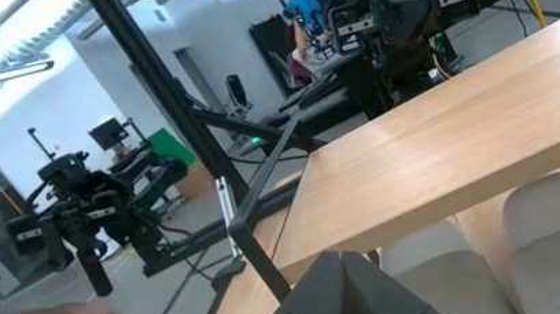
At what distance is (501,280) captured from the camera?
0.34 metres

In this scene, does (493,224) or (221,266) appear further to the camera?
(221,266)

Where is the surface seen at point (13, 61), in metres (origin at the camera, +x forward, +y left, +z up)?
(3.934, 2.266, 0.810)

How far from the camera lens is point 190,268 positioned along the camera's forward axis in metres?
0.82

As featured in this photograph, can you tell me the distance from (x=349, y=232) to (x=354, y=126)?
34.24 inches

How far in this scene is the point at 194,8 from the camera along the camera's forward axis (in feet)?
15.72

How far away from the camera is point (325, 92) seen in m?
1.25

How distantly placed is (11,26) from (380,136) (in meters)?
4.38

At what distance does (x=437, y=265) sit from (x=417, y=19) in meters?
0.32

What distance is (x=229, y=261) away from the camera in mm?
734

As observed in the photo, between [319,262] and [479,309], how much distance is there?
0.21 metres

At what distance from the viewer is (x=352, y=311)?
0.09m

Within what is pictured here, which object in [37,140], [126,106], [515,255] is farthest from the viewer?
[126,106]

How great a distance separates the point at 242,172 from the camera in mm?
843

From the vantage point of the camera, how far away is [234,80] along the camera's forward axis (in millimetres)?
4890

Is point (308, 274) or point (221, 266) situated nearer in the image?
point (308, 274)

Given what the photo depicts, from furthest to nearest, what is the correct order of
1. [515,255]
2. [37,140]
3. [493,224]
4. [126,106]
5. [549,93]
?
[126,106]
[37,140]
[493,224]
[515,255]
[549,93]

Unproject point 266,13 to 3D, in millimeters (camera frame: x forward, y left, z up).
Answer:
(4750, 128, 1491)

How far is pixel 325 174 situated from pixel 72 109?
4.31 m

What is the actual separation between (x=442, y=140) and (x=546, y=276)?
99 millimetres

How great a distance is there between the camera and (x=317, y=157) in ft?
1.26

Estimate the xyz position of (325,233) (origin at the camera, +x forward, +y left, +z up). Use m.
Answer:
(0.242, -0.026, -0.043)

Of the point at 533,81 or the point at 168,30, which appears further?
the point at 168,30
